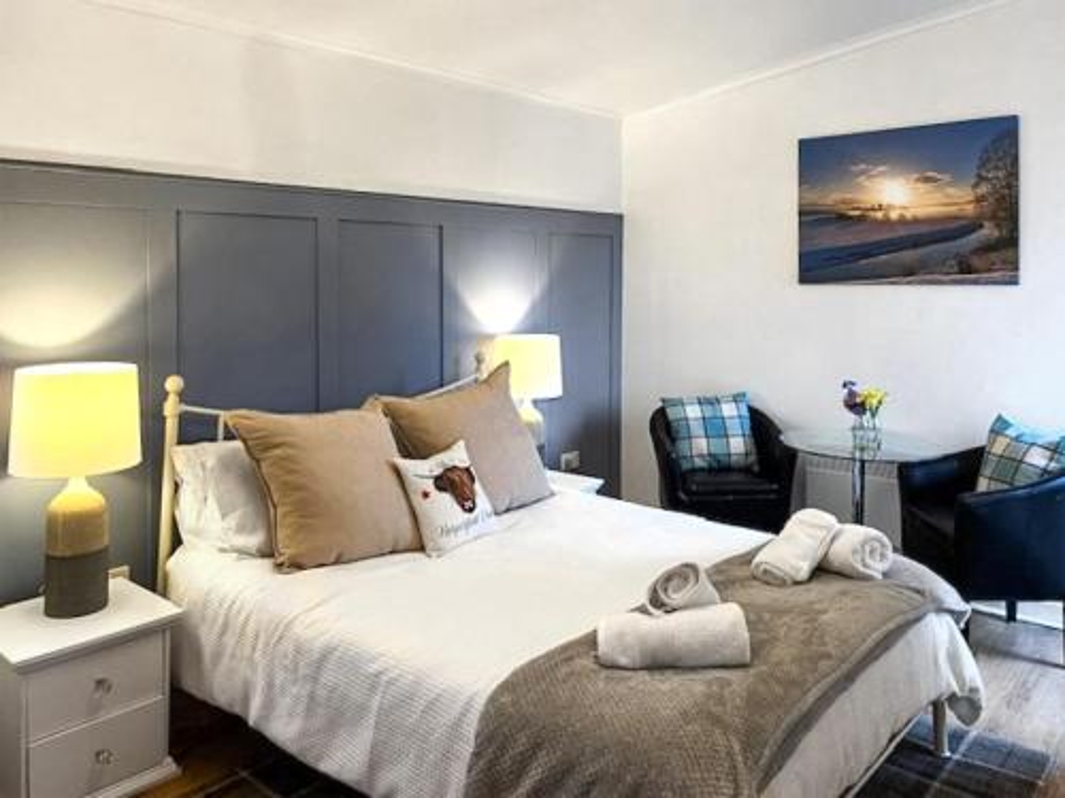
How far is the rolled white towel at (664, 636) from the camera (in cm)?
185.8
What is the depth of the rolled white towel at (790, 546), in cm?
244.7
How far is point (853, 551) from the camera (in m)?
2.453
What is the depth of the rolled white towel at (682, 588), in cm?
210.9
